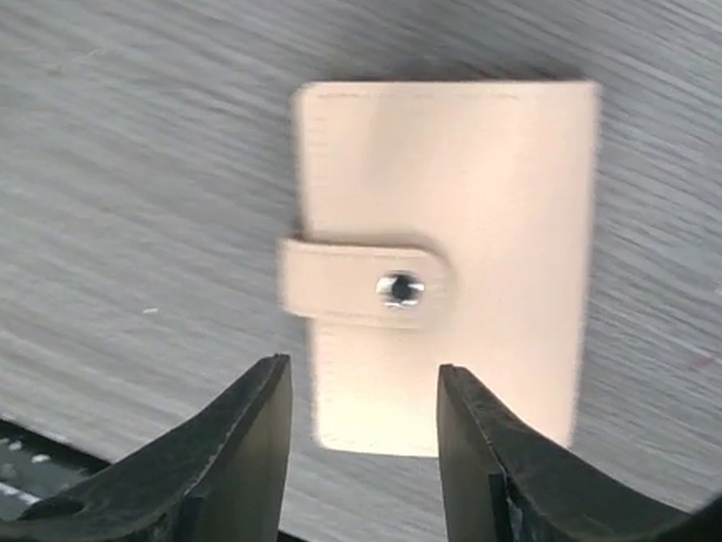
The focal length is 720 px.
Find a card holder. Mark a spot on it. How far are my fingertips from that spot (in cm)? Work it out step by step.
Where the fingertips would meet: at (357, 379), depth ~ 14.9 cm
Card holder: at (438, 252), depth ~ 18.9 cm
Forward = object depth - fingertip depth = 18.9 - 14.9 = 4.0 cm
Right of the fingertips ~ 2.0 cm
Down from the fingertips ~ -2.9 cm
Distance = sqrt(forward**2 + right**2 + down**2) = sqrt(4.0**2 + 2.0**2 + (-2.9)**2) = 5.3 cm
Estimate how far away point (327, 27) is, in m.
0.19
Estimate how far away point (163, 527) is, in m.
0.07
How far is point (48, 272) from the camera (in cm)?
21.7
